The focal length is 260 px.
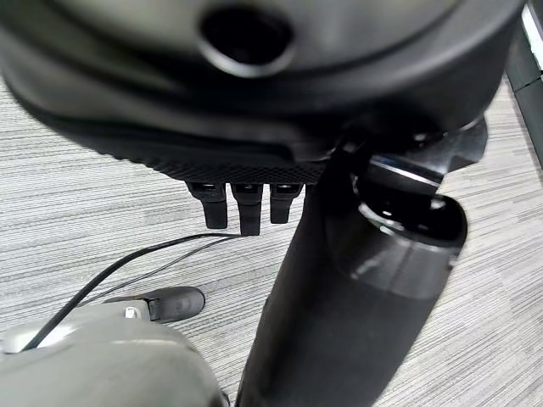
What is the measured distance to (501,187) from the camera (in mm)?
914

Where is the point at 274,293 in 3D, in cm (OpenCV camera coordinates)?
(-0.3, 2.8, 9.1)

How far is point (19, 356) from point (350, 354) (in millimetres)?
217

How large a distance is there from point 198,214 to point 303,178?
0.553 m

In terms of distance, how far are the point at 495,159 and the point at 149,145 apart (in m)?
1.172

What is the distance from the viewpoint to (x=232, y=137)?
0.061 m

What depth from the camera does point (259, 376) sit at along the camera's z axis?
9.8 centimetres

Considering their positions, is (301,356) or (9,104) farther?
(9,104)

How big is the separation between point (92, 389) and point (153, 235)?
475 millimetres

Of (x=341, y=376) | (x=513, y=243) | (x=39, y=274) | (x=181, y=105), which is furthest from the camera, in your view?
(x=513, y=243)

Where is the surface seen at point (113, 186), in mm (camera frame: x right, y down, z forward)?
(-375, -59, 566)

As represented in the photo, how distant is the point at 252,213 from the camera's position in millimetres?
163

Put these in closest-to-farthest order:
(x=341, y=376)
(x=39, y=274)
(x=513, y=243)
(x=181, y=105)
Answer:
(x=181, y=105)
(x=341, y=376)
(x=39, y=274)
(x=513, y=243)

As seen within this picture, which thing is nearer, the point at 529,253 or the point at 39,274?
the point at 39,274

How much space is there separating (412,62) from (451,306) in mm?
945

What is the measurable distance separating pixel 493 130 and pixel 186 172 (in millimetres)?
1182

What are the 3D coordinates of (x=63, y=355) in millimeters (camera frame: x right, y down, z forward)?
(-144, 93, 166)

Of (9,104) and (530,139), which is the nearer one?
(9,104)

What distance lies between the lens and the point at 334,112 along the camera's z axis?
5.5cm

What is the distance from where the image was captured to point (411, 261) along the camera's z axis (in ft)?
0.191

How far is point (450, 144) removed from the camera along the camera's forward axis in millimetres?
65

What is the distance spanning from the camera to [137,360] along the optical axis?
173 millimetres

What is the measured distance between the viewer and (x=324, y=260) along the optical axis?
0.222ft
